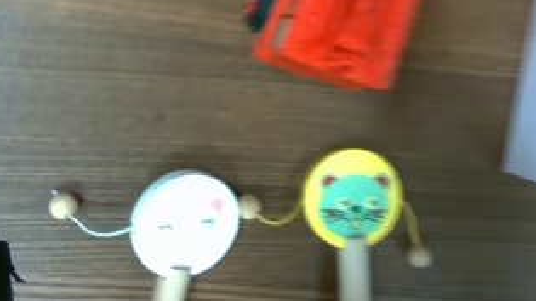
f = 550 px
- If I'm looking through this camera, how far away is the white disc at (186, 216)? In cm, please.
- about 24.7 cm
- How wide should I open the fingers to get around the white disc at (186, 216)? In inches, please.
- about 2.0 in
